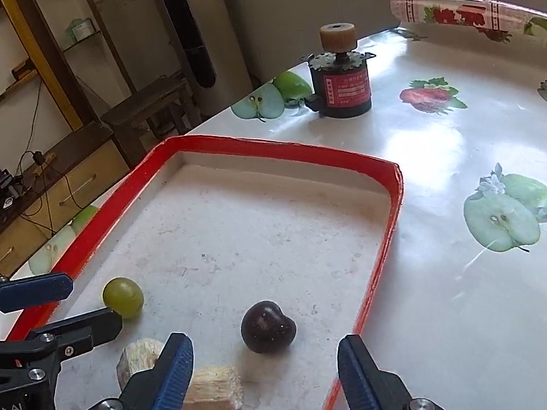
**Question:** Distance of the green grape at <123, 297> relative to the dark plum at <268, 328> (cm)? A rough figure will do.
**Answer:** roughly 10 cm

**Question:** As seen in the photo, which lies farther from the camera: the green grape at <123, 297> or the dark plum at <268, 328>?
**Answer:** My answer is the green grape.

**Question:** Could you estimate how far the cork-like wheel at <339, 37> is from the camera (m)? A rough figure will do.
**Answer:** It's 0.26 m away.

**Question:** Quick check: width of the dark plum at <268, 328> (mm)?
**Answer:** About 27 mm.

